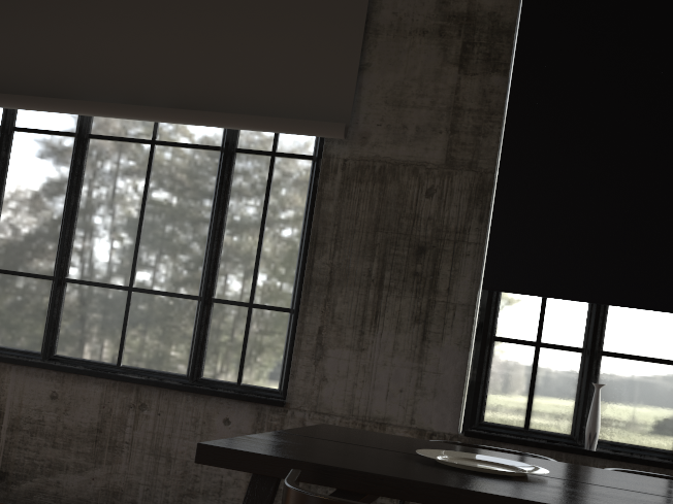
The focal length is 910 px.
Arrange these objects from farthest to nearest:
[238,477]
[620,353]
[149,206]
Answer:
[149,206] → [238,477] → [620,353]

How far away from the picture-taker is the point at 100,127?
21.8ft

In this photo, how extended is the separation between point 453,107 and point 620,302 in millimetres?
1622

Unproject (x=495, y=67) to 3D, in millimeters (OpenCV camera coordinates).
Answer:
(1014, -1168, 5878)

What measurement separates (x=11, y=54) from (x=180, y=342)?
2.42 metres

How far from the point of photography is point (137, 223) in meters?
6.46

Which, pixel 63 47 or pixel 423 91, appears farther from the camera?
pixel 63 47

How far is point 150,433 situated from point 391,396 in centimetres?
167

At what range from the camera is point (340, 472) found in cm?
291

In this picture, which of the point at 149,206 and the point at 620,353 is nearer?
the point at 620,353

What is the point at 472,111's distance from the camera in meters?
5.87

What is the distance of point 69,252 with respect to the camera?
6560mm

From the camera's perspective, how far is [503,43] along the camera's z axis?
5.89m

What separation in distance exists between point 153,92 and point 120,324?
1.61 metres

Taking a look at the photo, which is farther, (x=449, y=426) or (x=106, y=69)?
(x=106, y=69)

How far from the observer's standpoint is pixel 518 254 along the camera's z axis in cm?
569

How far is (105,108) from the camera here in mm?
6362

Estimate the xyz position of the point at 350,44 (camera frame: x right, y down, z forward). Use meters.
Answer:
(0.09, -1.35, 6.11)

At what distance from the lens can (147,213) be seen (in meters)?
6.46

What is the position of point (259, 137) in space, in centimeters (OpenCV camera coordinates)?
(-52, -77, 633)

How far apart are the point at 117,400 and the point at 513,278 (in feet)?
9.11

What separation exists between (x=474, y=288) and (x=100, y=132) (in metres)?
2.90

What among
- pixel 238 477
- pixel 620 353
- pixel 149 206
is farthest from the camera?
pixel 149 206
